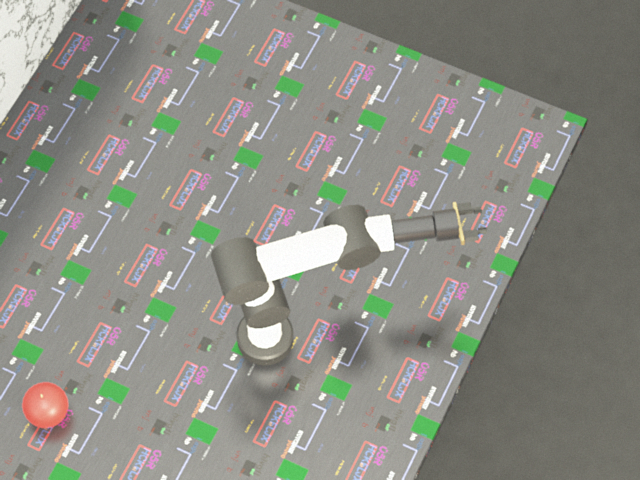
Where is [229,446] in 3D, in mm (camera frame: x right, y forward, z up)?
(-164, 3254, -374)

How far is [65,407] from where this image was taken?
3.24m

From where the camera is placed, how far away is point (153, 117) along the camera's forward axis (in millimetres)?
3576

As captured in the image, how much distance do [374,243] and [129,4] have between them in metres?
0.89

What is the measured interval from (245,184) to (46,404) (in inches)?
23.73

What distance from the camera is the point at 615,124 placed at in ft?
13.98

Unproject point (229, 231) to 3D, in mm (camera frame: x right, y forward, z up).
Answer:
(-174, 3456, 16)

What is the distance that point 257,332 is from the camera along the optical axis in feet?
10.66

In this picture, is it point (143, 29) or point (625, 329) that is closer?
point (143, 29)

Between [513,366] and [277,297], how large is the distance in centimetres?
98.6

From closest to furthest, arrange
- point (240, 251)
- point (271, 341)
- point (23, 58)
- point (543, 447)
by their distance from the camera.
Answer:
point (240, 251) < point (271, 341) < point (23, 58) < point (543, 447)

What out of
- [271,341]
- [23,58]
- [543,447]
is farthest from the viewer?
[543,447]

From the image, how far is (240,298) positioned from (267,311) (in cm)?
9.2

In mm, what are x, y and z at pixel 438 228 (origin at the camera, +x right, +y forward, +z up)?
(208, 3158, 20)

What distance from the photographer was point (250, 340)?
10.866 feet

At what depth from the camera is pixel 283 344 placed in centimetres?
330.8

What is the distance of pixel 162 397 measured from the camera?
129.88 inches

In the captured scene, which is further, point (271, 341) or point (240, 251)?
point (271, 341)

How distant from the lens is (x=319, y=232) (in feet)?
10.28

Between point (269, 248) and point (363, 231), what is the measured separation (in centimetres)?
17.9

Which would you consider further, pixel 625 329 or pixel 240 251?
pixel 625 329

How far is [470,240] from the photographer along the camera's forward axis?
124.35 inches

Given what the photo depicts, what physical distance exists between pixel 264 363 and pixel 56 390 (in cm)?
38.3
